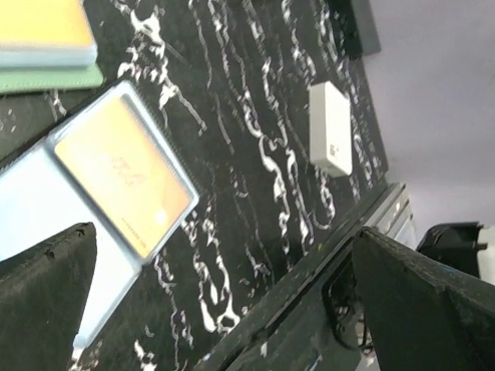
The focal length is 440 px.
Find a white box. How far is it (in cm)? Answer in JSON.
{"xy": [330, 131], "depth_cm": 51.0}
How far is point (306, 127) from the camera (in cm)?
50.6
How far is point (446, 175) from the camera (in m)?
0.736
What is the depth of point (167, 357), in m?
0.286
